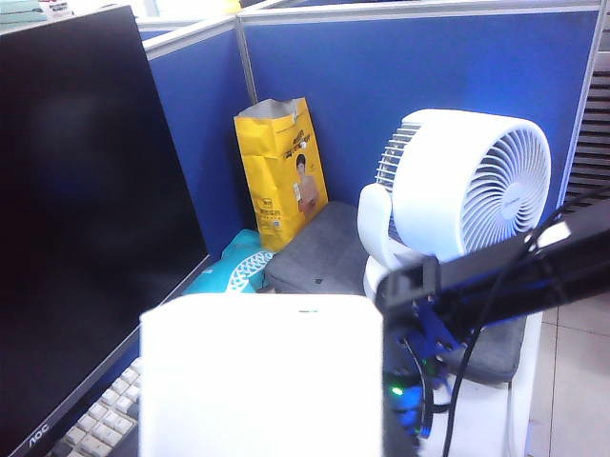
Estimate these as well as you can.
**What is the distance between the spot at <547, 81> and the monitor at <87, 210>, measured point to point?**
Approximately 65.0 cm

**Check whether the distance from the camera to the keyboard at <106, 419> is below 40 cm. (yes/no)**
No

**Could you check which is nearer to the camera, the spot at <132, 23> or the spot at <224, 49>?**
The spot at <132, 23>

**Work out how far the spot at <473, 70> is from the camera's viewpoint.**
Approximately 68.9 cm

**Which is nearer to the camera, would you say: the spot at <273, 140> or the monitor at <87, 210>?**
The monitor at <87, 210>

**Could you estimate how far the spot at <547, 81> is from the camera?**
Approximately 64.9 cm

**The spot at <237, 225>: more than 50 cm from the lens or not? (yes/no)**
Yes

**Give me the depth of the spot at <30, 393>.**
Approximately 43.4 cm

